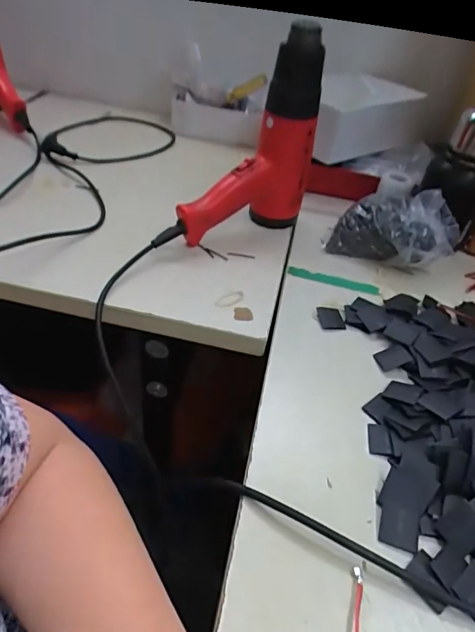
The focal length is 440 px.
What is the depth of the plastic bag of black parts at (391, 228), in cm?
57.8
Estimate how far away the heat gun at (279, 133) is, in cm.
54.1
